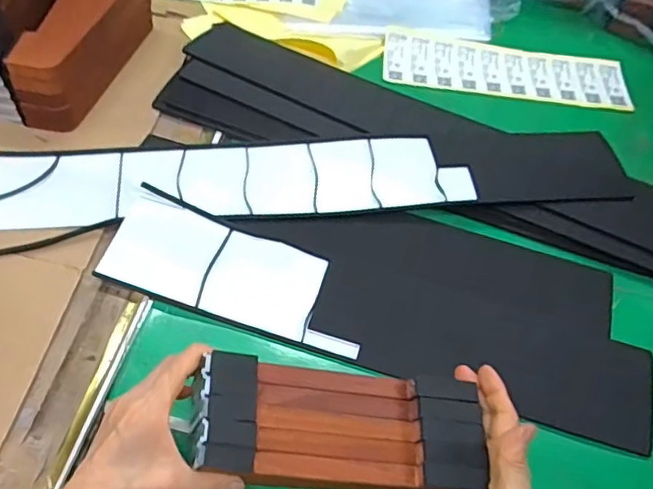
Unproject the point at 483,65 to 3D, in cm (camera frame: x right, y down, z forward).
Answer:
(19.4, -22.2, 75.5)

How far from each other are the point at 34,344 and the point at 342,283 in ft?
0.896

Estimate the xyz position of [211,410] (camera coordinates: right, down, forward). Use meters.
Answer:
(-0.074, 0.108, 0.351)

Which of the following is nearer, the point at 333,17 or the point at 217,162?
the point at 217,162

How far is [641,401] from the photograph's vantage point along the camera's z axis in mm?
480

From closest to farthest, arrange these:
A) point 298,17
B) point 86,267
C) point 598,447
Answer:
1. point 598,447
2. point 86,267
3. point 298,17

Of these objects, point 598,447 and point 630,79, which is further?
point 630,79

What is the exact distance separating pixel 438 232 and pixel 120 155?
0.331m

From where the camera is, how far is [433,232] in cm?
55.6

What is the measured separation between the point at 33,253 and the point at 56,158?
119 millimetres

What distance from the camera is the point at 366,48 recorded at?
739 mm

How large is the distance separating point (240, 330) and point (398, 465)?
0.180m

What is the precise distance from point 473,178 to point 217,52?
1.090 ft

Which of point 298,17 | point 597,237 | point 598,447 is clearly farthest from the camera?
point 298,17

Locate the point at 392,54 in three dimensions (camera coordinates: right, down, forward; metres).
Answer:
(0.080, -0.235, 0.744)

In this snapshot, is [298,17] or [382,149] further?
[298,17]

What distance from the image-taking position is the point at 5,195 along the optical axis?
0.541m

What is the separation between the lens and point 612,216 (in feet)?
1.882

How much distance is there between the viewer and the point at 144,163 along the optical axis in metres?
0.575

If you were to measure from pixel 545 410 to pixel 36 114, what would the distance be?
56.4 cm

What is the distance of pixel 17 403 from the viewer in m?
0.423

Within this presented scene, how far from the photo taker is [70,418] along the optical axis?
0.423 m

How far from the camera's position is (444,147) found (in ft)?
2.021
